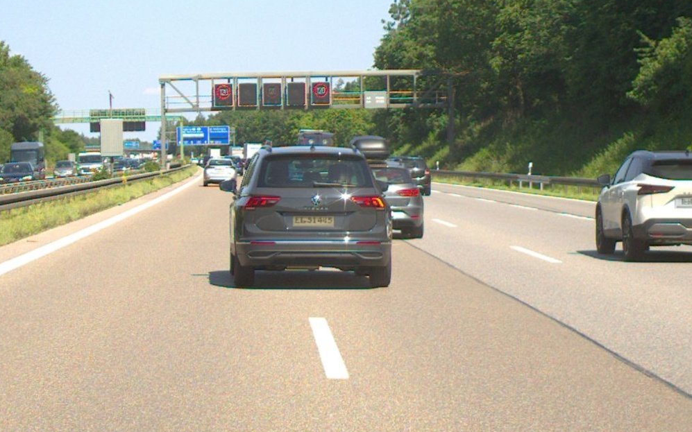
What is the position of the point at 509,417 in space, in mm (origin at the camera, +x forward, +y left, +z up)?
(13804, -948, -1160)

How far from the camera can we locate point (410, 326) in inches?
821

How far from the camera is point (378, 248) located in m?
25.1

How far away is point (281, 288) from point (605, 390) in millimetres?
11130

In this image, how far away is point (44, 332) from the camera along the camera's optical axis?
65.3 ft

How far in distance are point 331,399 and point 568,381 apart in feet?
6.72

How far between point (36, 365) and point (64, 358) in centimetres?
67

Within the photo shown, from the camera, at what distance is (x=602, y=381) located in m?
16.2

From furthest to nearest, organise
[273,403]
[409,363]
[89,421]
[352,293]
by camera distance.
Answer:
[352,293], [409,363], [273,403], [89,421]

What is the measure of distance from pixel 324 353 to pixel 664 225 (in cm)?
1615

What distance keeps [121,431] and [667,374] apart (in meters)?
5.08

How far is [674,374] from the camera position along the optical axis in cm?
1672

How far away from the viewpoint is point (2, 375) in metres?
16.0

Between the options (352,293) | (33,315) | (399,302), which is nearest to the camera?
(33,315)

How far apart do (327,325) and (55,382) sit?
5662mm

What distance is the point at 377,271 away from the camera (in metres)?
25.8

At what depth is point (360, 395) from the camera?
14953mm

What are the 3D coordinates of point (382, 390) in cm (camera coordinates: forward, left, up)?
(1538, -24, -112)

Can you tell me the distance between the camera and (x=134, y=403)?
568 inches

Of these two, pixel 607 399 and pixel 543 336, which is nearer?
pixel 607 399

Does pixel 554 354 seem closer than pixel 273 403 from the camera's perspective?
No

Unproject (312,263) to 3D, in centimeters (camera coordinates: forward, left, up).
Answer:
(2522, 35, -50)

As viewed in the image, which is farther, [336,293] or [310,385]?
[336,293]
